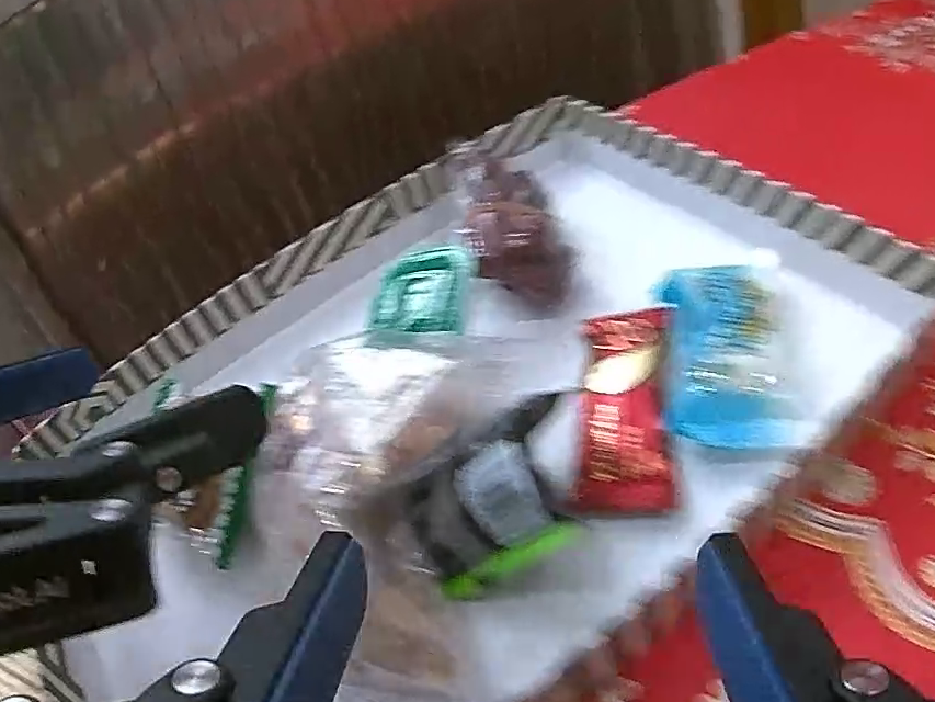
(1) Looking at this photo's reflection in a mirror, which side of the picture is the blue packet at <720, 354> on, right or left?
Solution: Left
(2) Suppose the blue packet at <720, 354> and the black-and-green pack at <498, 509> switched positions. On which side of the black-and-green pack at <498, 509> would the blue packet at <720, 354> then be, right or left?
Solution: Left
